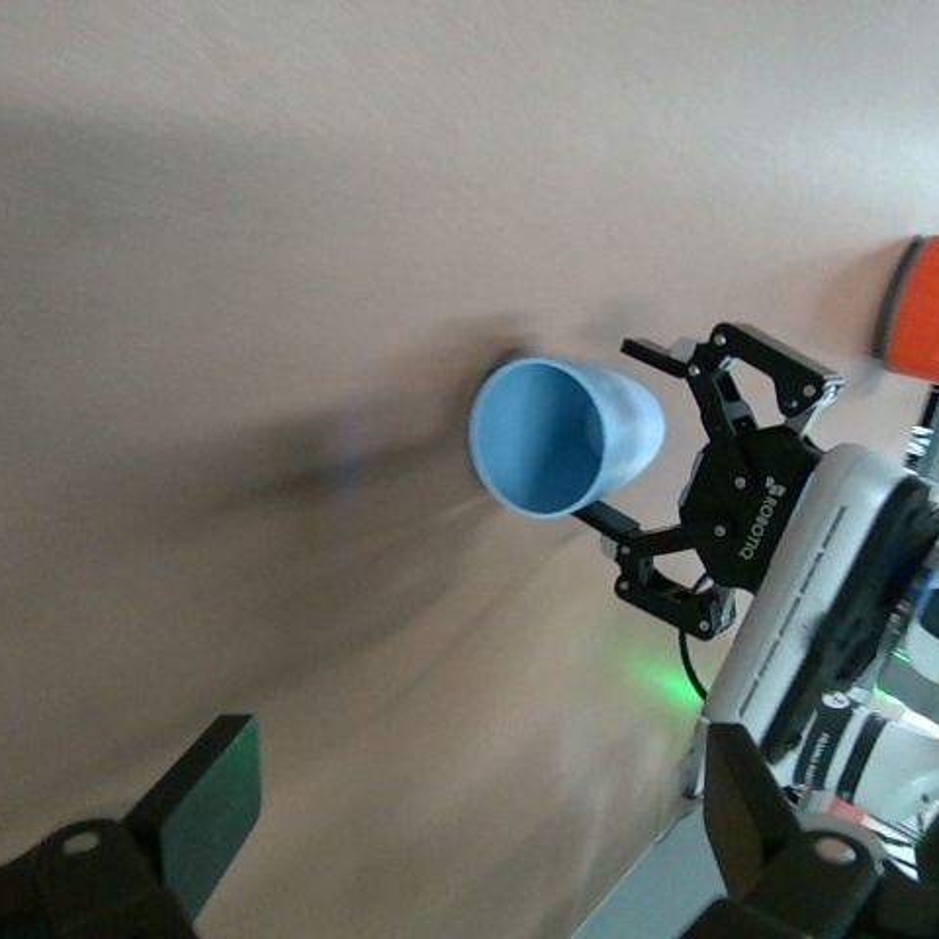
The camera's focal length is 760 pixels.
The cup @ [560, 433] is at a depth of 16.8 in.
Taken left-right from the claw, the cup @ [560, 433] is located 1.0 in to the right.
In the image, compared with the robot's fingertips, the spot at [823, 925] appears lower.
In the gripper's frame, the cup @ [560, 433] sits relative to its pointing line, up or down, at 2.5 in up.
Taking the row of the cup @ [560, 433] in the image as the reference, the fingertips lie below it.
